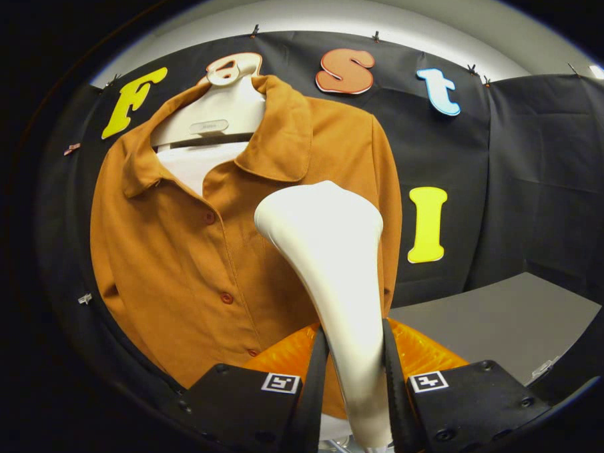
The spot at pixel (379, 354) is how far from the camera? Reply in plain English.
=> Roughly 9.8 centimeters.
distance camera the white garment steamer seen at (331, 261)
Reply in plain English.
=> I'd estimate 11.9 centimeters.
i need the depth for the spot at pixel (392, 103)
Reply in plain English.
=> Roughly 60.2 centimeters from the viewpoint.
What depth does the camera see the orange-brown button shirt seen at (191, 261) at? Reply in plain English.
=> About 21.1 centimeters.
